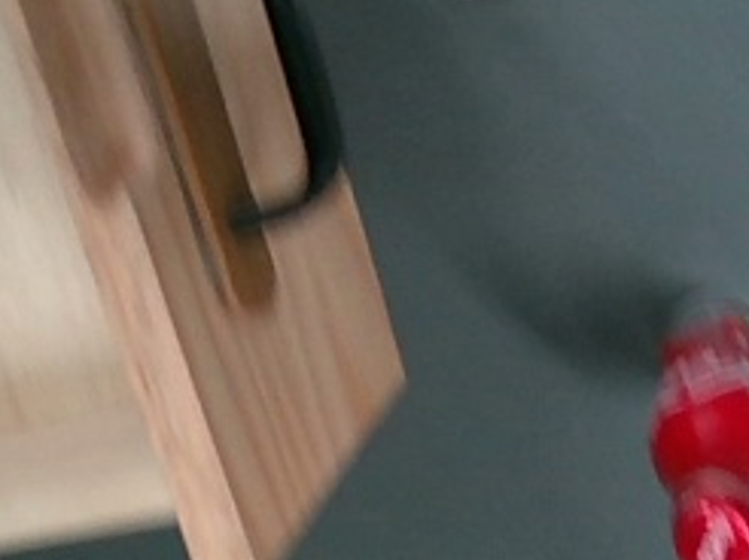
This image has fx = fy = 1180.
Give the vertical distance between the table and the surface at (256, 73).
around 26.8 cm

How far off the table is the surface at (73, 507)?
around 28.1 cm

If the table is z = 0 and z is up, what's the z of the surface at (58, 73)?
around 30.4 cm

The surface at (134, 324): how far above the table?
around 31.1 cm

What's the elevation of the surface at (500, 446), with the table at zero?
around 0.0 cm

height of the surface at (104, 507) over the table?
around 28.1 cm

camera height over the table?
around 53.3 cm

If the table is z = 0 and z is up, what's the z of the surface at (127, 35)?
around 28.9 cm

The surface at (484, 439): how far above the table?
around 0.0 cm

